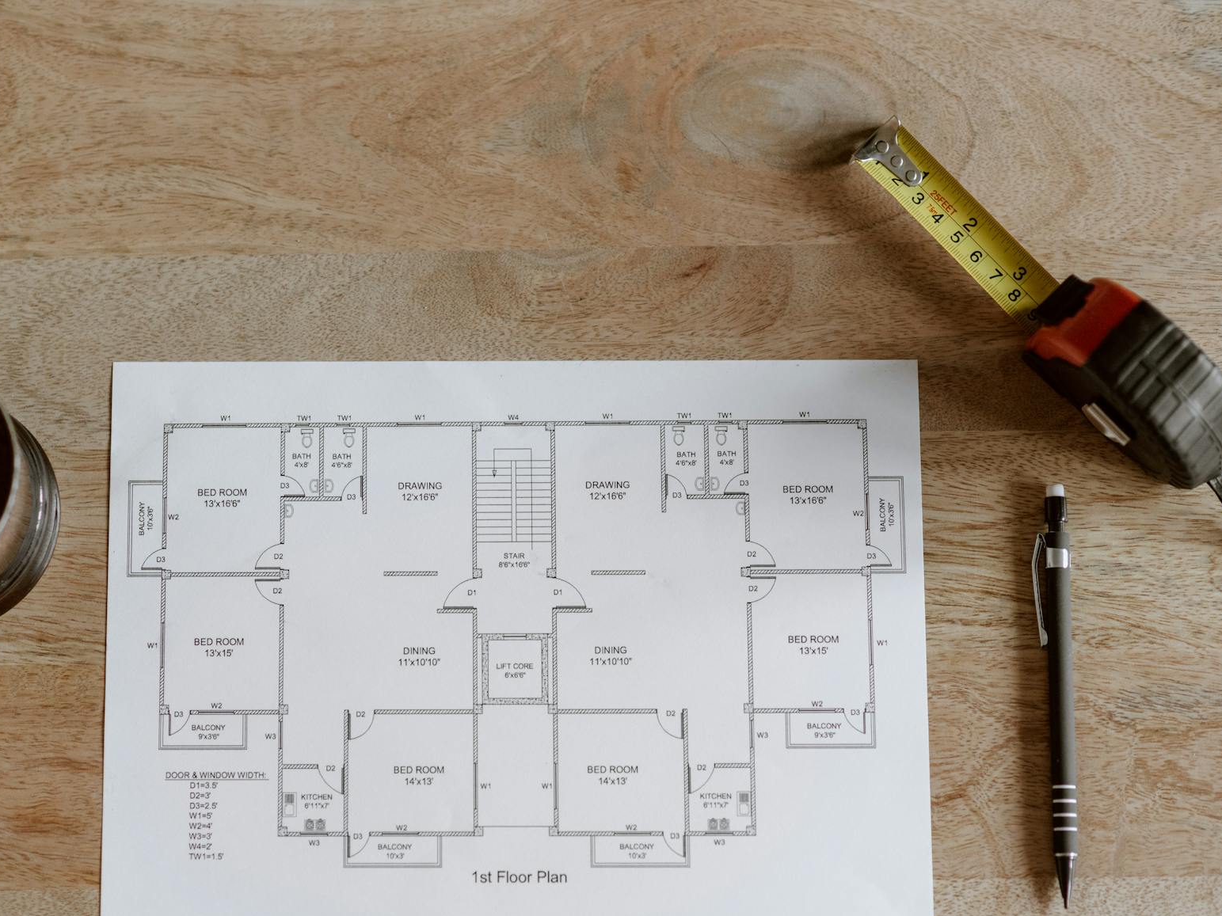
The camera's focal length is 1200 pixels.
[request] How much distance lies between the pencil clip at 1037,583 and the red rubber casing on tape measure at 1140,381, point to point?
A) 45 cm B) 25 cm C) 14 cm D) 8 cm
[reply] D
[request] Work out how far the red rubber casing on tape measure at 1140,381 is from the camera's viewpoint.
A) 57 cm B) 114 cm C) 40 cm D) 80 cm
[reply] C
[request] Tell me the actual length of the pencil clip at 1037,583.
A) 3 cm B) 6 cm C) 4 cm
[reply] C
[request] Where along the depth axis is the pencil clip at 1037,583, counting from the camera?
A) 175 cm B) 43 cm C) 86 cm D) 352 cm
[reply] B
